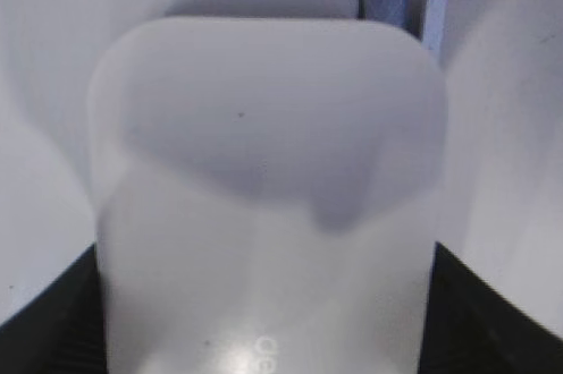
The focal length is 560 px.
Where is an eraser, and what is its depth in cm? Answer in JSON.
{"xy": [267, 155], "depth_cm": 10.2}
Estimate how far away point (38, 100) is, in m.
0.121
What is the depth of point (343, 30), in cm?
10.0
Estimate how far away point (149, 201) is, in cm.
10.2
